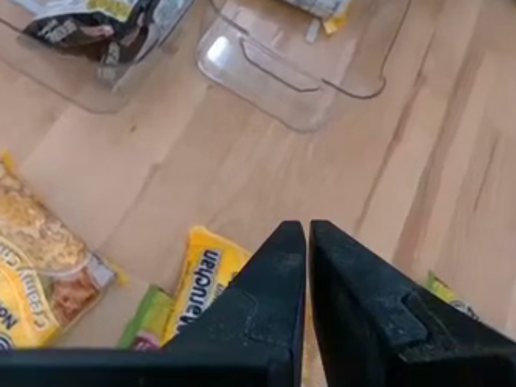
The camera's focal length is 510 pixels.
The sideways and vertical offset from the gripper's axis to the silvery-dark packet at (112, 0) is 12.2 centimetres to the left and 3.4 centimetres up.
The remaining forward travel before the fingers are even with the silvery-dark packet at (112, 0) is 28.6 centimetres.
